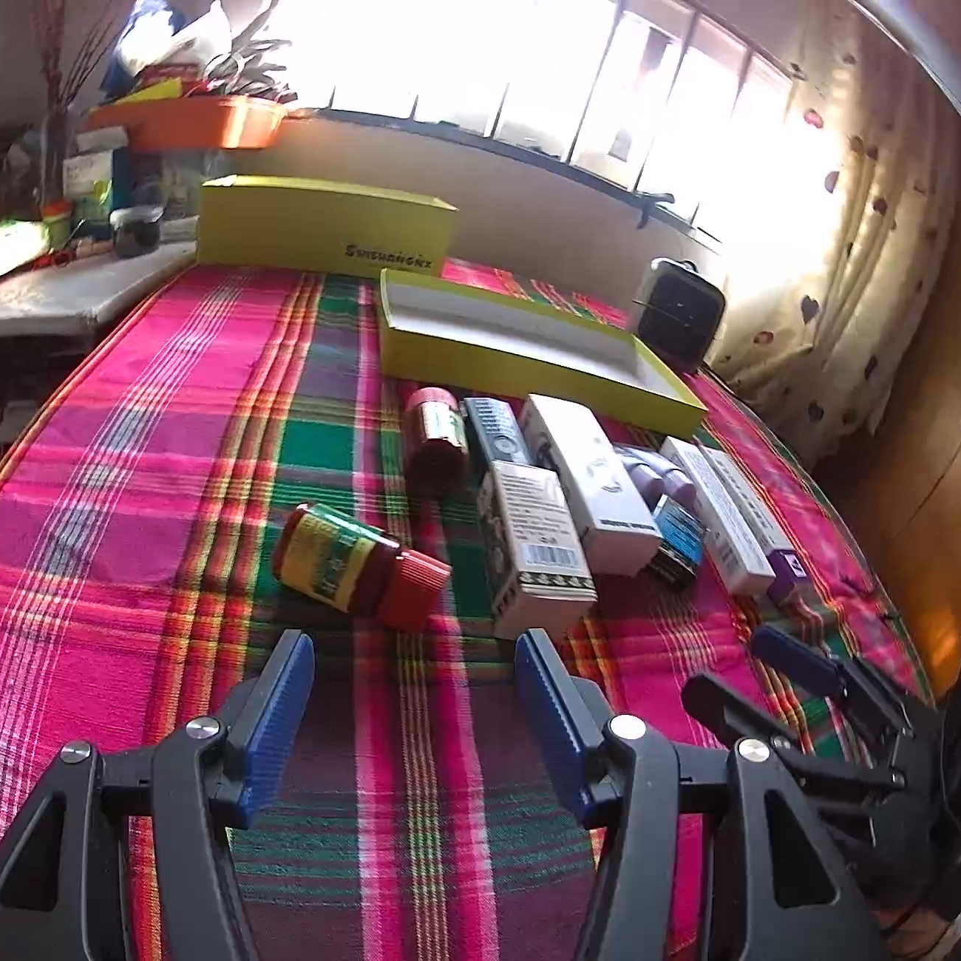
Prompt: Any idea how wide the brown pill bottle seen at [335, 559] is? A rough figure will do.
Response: roughly 0.03 m

